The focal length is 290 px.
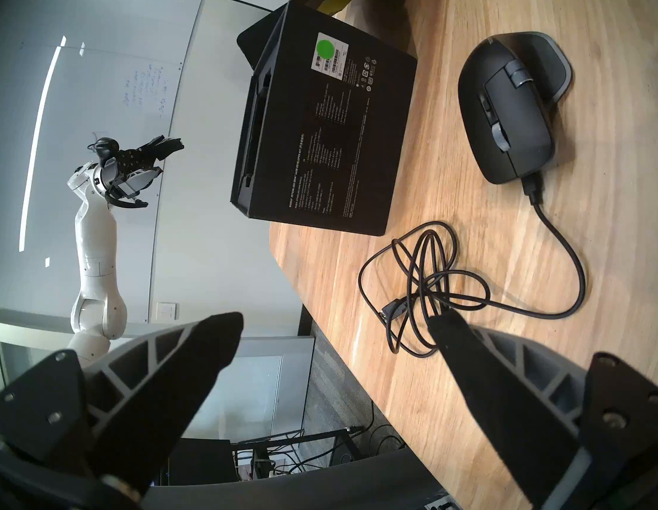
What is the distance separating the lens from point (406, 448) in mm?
544

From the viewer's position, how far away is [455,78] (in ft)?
0.799

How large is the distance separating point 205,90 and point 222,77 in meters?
0.151

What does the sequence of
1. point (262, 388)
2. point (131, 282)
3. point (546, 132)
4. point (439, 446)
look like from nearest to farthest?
1. point (546, 132)
2. point (439, 446)
3. point (131, 282)
4. point (262, 388)

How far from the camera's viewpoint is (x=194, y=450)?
3.879ft

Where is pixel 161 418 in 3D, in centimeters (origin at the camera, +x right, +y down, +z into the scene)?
(-4.2, 4.2, 6.7)

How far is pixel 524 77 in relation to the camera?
0.144 meters

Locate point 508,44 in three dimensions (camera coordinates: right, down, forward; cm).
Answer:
(13.0, -15.2, 17.3)

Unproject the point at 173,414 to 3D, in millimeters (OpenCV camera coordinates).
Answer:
(-42, 43, 71)

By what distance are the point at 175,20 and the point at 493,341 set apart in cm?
248.3

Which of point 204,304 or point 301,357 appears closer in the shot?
point 204,304

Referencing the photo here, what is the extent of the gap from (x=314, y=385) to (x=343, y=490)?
1.978 m

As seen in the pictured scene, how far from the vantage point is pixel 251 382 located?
2.253 m

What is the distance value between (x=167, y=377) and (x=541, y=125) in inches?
8.27

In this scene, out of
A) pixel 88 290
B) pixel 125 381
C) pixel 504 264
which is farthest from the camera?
pixel 88 290

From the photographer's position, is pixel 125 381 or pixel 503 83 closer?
pixel 125 381

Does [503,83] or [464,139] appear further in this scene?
[464,139]

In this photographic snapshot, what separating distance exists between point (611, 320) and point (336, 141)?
0.258m

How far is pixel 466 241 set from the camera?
0.227 m

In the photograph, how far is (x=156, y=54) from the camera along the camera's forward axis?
1.627 meters

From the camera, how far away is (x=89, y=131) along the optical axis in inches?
61.49

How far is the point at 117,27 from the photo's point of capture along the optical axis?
58.13 inches

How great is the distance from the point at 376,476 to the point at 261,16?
2.577 m
